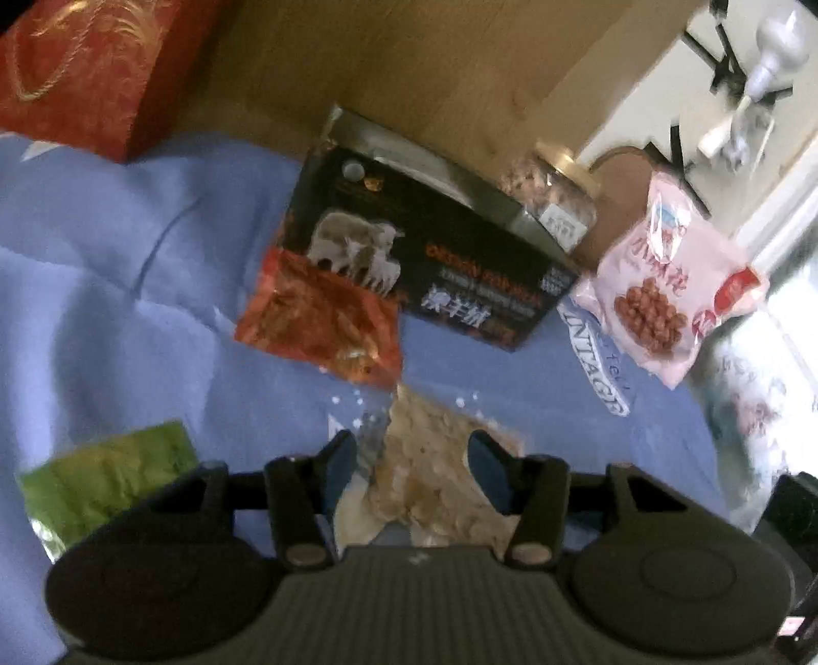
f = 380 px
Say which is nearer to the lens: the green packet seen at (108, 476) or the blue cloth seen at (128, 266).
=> The green packet
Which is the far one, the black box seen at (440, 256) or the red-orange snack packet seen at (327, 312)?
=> The black box
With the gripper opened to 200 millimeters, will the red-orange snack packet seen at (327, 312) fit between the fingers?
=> Yes
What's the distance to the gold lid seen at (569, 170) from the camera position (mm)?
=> 330 millimeters
